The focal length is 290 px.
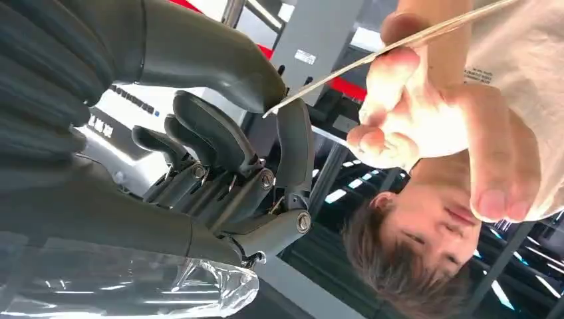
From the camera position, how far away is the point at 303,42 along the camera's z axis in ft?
2.950

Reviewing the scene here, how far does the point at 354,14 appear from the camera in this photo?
2.859 ft

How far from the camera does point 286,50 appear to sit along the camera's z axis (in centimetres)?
91.0

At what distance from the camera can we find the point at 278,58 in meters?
0.916

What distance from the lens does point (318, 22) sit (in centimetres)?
89.0

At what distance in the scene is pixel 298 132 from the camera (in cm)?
13.9

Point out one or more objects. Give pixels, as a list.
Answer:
- thin card (372, 56)
